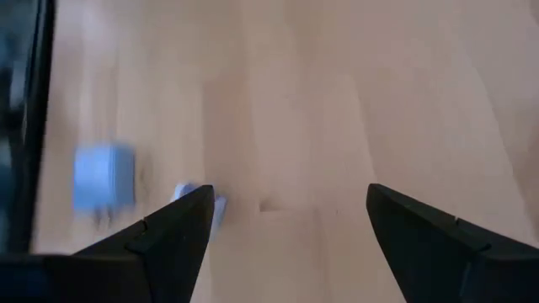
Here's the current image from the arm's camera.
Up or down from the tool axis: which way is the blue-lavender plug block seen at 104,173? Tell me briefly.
The gripper should go down.
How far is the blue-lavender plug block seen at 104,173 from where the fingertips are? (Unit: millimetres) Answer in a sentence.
From the fingertips, the distance to the blue-lavender plug block seen at 104,173 comes to 197 mm.
